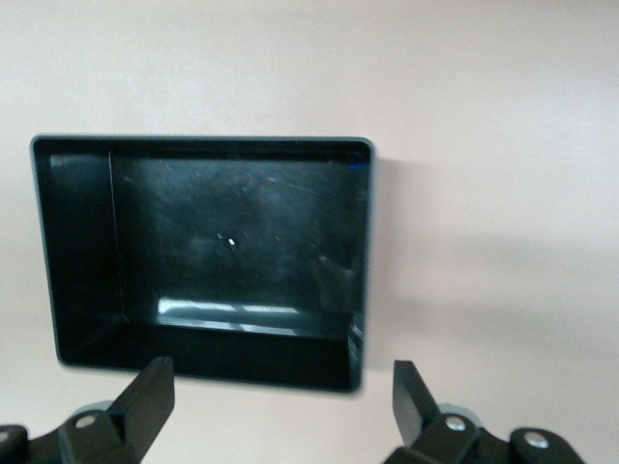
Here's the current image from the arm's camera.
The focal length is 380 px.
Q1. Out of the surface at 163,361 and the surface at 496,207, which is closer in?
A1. The surface at 163,361

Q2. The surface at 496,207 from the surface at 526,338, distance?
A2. 15.6 cm

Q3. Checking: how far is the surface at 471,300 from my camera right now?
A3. 42.3 cm

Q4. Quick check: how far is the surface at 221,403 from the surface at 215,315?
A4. 13.3 cm

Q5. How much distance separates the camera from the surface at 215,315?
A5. 44.7 cm

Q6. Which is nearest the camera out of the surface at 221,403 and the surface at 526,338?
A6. The surface at 526,338

